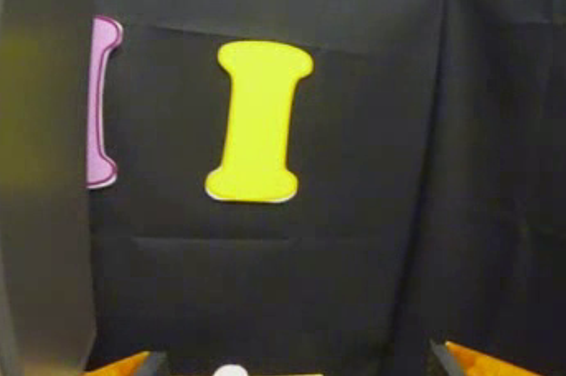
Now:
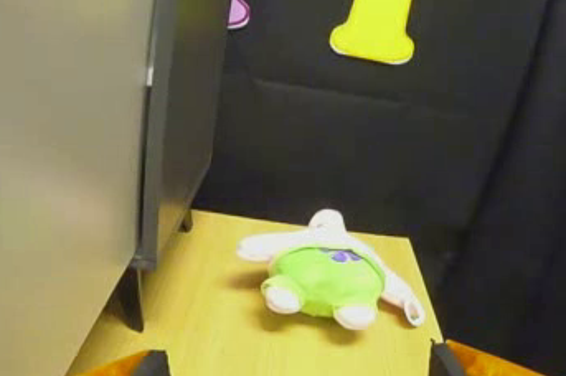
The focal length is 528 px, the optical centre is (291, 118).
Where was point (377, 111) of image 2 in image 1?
[267, 250]
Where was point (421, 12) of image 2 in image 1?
[300, 143]
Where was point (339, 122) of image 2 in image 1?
[228, 265]
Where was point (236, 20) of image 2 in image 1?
[100, 179]
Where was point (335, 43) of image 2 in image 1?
[212, 190]
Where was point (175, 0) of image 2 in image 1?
out of view
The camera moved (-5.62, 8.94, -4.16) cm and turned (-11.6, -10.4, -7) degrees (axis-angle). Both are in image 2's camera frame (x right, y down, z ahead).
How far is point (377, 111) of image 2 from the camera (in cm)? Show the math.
Same point in image 1: (267, 250)
Lens distortion: too large to triangulate
Depth by eye ≈ 97.2 cm
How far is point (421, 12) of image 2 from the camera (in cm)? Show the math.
Same point in image 1: (300, 143)
Lens distortion: too large to triangulate
Depth by eye ≈ 91.9 cm
